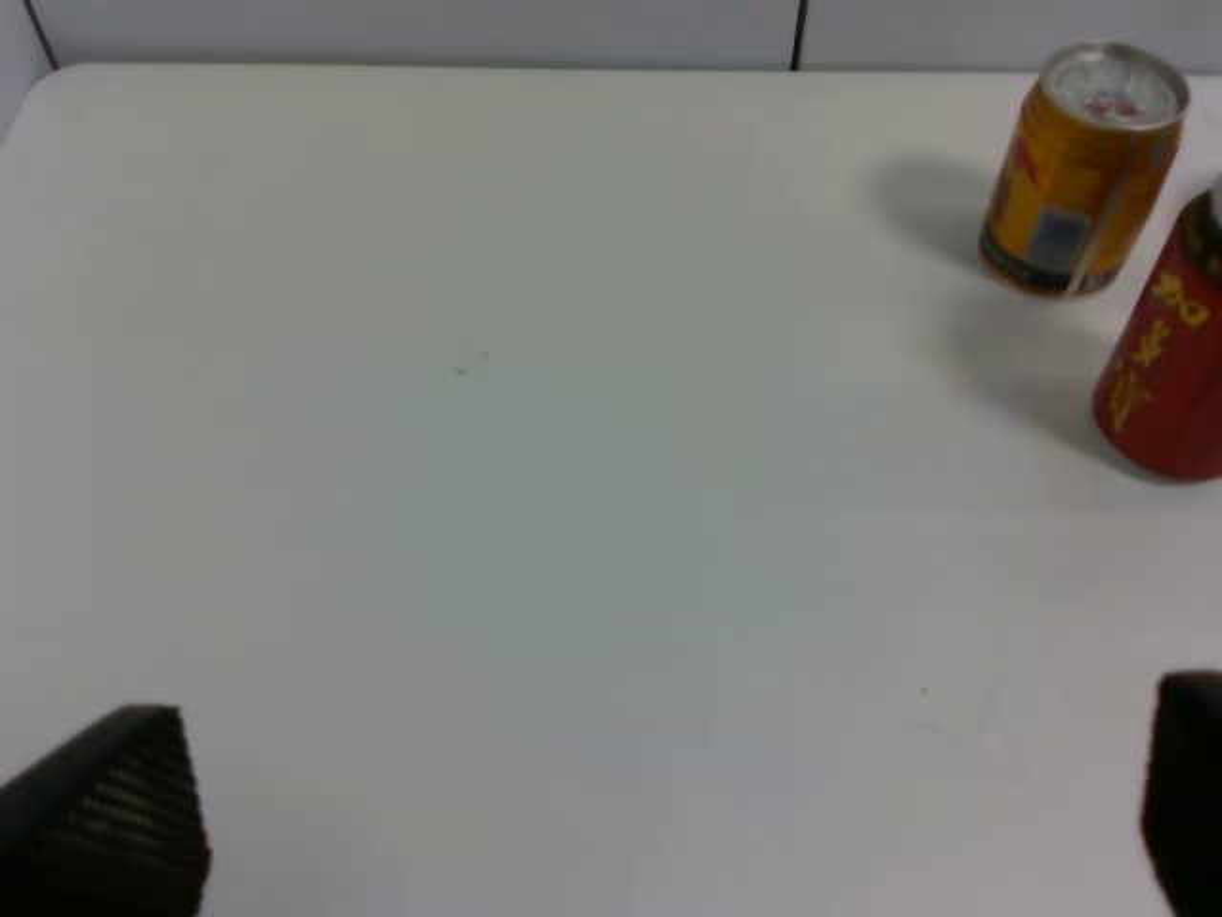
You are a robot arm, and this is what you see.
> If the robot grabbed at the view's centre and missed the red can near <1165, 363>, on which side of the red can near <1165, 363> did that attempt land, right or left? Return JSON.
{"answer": "left"}
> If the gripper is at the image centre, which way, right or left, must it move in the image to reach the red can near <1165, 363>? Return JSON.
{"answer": "right"}
